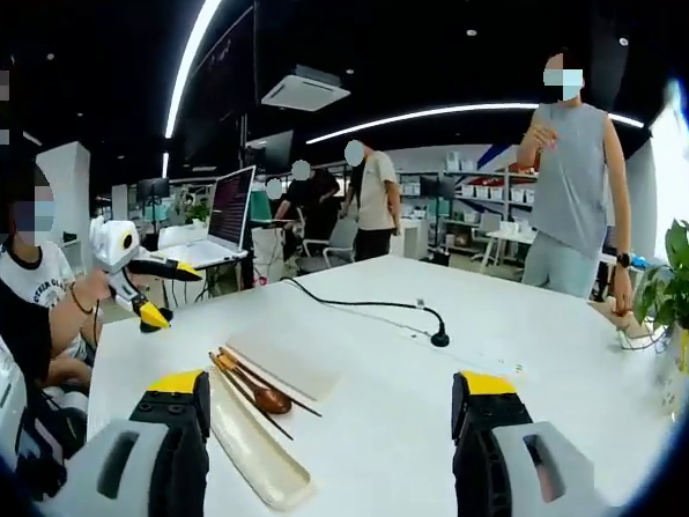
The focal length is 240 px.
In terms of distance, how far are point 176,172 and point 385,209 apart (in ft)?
15.084

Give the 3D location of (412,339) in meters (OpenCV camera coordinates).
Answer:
(0.133, 0.157, 0.443)

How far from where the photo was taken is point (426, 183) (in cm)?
354.8

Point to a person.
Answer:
[572,185]

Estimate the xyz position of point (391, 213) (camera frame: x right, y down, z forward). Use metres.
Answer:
(0.371, -0.357, 1.878)

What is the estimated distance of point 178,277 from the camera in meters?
0.318

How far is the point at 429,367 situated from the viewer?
1.161 feet

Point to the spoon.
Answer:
[268,397]

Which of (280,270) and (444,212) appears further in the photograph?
(444,212)

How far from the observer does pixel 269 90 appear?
2388 millimetres

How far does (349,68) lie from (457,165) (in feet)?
9.992

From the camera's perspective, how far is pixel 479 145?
4.090 meters

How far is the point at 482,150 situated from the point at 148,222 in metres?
6.346

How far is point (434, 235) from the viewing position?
4314 millimetres

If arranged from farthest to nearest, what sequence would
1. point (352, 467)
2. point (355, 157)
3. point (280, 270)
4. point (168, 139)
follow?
point (168, 139) > point (280, 270) > point (355, 157) > point (352, 467)

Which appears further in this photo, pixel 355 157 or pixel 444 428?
pixel 355 157

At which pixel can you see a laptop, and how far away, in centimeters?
[226,220], 70.0 centimeters

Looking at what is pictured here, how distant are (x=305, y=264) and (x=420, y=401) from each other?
6.649 ft

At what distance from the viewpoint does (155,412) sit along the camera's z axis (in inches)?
2.08

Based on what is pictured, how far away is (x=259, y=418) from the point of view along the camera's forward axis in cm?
24.4
